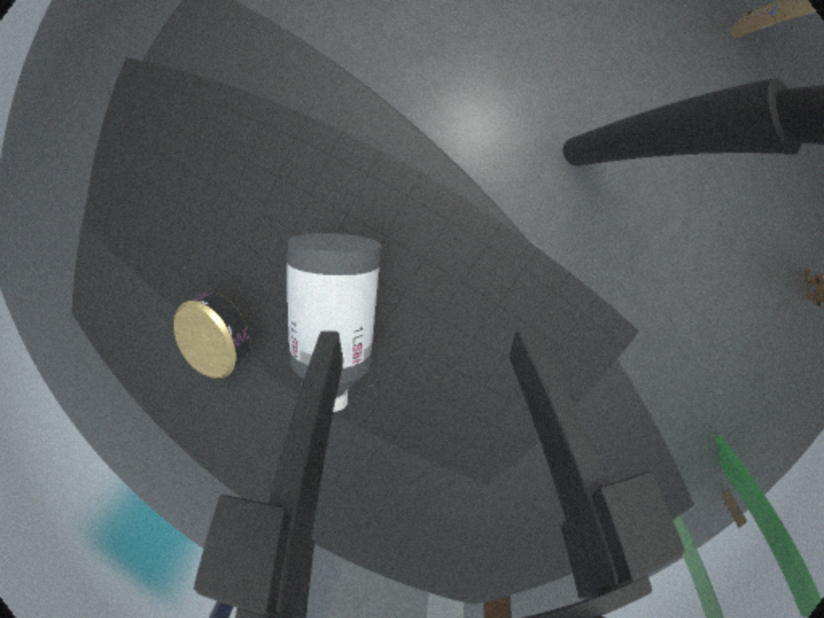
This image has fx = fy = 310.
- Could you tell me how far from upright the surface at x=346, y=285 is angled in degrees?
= 54
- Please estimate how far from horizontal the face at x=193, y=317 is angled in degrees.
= 0
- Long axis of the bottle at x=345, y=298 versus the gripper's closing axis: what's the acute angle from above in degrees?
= 82
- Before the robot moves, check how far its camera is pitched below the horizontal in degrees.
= 68
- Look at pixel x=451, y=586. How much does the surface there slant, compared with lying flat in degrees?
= 0
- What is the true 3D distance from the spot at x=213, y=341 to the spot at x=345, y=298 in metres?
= 0.160
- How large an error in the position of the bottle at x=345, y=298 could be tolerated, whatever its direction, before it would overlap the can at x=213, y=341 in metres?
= 0.066
